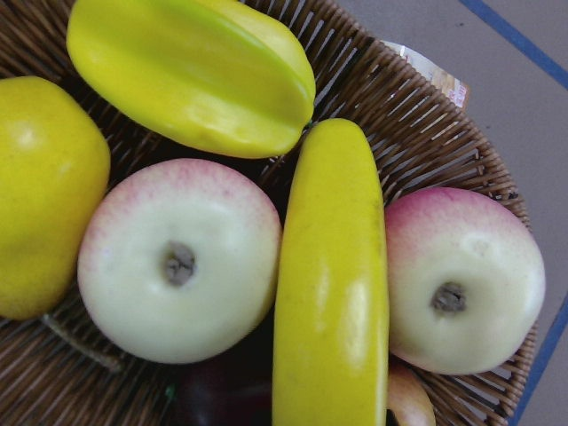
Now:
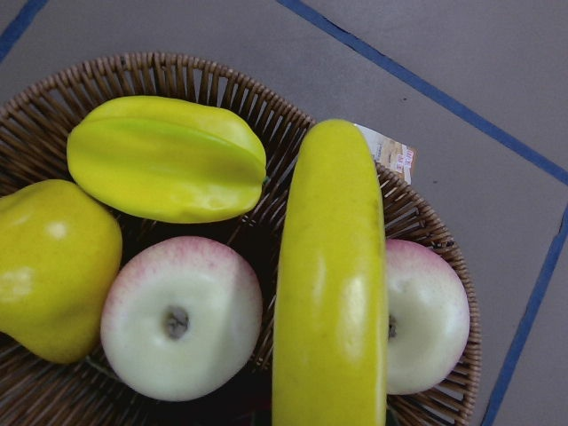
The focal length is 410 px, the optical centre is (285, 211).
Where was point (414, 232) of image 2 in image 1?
[468, 181]
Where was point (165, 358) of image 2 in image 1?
[162, 310]
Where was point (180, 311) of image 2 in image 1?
[184, 250]
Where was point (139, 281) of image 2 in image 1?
[131, 208]
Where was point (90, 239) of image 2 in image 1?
[67, 149]
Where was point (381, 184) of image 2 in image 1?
[435, 117]
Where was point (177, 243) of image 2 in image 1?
[181, 164]
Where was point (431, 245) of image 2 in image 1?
[488, 197]
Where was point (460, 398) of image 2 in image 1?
[507, 376]
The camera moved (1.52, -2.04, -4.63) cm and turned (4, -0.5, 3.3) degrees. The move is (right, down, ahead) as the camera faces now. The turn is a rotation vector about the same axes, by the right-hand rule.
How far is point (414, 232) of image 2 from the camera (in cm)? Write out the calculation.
Same point in image 1: (468, 181)
Lens distortion: small
Without the rotation = (468, 181) rotated by (-4, 0.5, -3.3) degrees = (470, 199)
Disparity in x = 470 - 414 = 56 px
Pixels from centre = 470 - 285 = 185 px
Depth = (focal length · move right - pixels from centre · move ahead) / disparity = (410 · 1.52 - 185 · (-4.63)) / 56 = (623.2 - (-856.55)) / 56 = 1479.75 / 56 = 26.4 cm
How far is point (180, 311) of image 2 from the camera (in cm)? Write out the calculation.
Same point in image 1: (184, 250)
Lens distortion: small
Without the rotation = (184, 250) rotated by (-4, 0.5, -3.3) degrees = (190, 285)
Disparity in y = 285 - 311 = -26 px
Pixels from centre = 285 - 211 = 74 px
Depth = (focal length · move down - pixels from centre · move ahead) / disparity = (410 · (-2.04) - 74 · (-4.63)) / (-26) = (-836.4 - (-342.62)) / (-26) = -493.78 / (-26) = 19.0 cm
